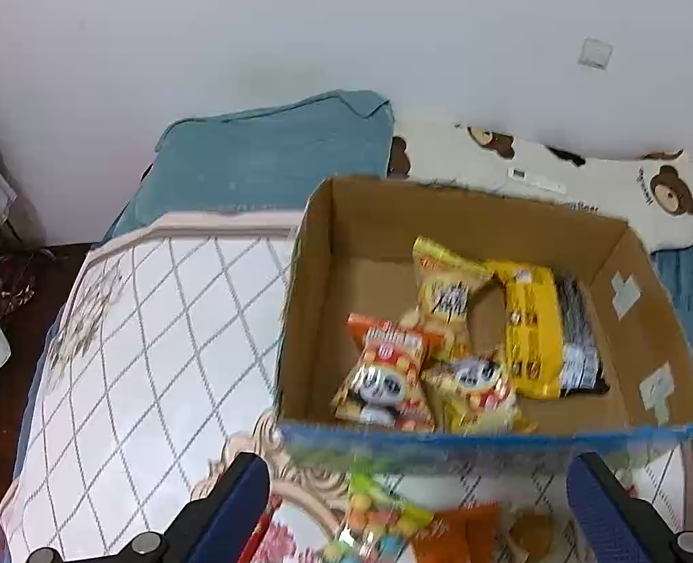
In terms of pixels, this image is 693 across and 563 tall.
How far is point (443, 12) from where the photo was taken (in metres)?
0.808

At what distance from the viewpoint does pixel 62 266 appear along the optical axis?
153.0 cm

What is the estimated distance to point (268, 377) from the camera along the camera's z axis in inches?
14.07

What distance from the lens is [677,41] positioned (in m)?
0.658

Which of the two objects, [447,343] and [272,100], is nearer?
[447,343]

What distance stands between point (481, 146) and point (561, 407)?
0.893 m

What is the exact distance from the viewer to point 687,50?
663 mm

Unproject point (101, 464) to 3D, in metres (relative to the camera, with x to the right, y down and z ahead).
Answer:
(-0.271, 0.180, 0.362)

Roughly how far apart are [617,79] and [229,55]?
0.987 metres

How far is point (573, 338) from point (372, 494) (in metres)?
0.223

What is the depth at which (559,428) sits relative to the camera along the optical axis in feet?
1.025

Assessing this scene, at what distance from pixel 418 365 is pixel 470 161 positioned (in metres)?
0.861

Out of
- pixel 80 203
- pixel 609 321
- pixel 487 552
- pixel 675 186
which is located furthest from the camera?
pixel 80 203

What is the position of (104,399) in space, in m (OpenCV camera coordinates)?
(-0.271, 0.117, 0.393)

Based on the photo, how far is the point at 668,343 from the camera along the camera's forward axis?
27.6 centimetres

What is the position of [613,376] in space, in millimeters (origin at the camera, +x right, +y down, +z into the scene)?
(261, 89, 345)

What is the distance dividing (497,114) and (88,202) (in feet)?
4.745

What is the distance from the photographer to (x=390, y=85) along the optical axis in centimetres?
100.2

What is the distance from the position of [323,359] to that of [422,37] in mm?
852

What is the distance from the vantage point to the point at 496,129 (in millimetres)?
1046

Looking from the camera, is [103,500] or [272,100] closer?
[103,500]

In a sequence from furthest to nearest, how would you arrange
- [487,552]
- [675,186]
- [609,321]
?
[675,186] → [609,321] → [487,552]
